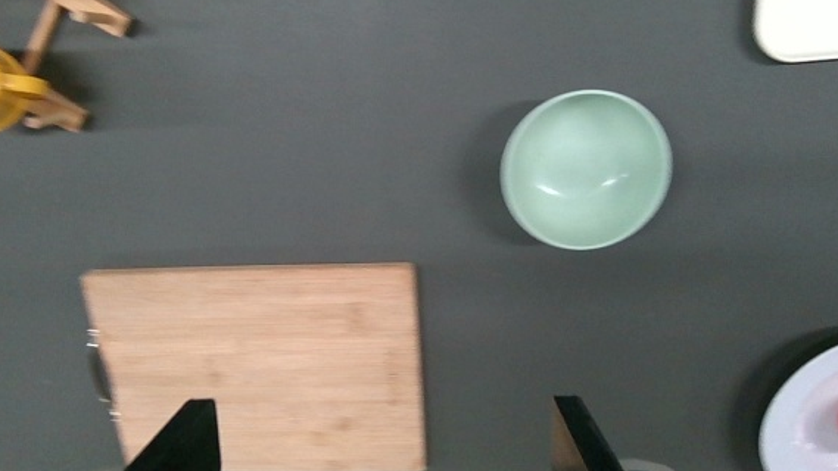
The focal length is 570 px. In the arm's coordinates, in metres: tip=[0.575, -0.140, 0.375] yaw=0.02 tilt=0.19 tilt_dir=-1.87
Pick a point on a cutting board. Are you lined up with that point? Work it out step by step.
Cutting board: at (305, 355)
Going straight down, the gripper lands at: (435, 175)
Offset right in the image ≈ -0.134 m
Offset up in the image ≈ -0.183 m
Image right, in the arm's axes = (cos(yaw), sin(yaw)) = (cos(0.02), sin(0.02)) = (1.000, 0.020)
Image up, in the arm's axes = (-sin(yaw), cos(yaw)) = (-0.020, 1.000)
Move = offset right × image right + offset up × image up = -0.134 × (1.000, 0.020) + (-0.183) × (-0.020, 1.000) = (-0.130, -0.186) m
Goal = tip + move = (0.575, -0.140) + (-0.130, -0.186) = (0.445, -0.326) m
Distance to move = √((-0.130)² + (-0.186)²) = 0.227 m
Lined up (within 0.02 m)? 0.227 ≥ 0.02, so no
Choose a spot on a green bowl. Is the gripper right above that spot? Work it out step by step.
Green bowl: at (586, 164)
Going straight down, the gripper lands at: (435, 175)
Offset right in the image ≈ 0.137 m
Offset up in the image ≈ 0.011 m
Image right, in the arm's axes = (cos(yaw), sin(yaw)) = (cos(0.02), sin(0.02)) = (1.000, 0.020)
Image up, in the arm's axes = (-sin(yaw), cos(yaw)) = (-0.020, 1.000)
Move = offset right × image right + offset up × image up = 0.137 × (1.000, 0.020) + 0.011 × (-0.020, 1.000) = (0.137, 0.014) m
Goal = tip + move = (0.575, -0.140) + (0.137, 0.014) = (0.712, -0.126) m
Distance to move = √(0.137² + 0.014²) = 0.138 m
Lined up (within 0.02 m)? 0.138 ≥ 0.02, so no
